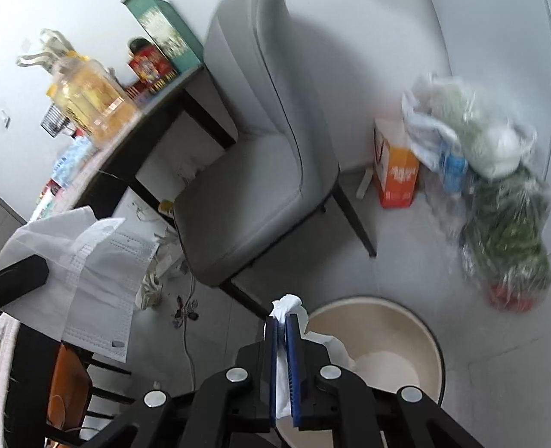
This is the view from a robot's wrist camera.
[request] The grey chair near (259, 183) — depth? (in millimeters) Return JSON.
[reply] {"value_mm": 611}
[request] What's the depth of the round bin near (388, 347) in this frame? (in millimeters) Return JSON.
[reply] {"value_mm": 410}
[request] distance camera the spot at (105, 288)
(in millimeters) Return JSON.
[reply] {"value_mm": 138}
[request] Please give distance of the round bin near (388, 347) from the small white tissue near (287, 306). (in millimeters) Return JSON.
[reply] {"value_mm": 398}
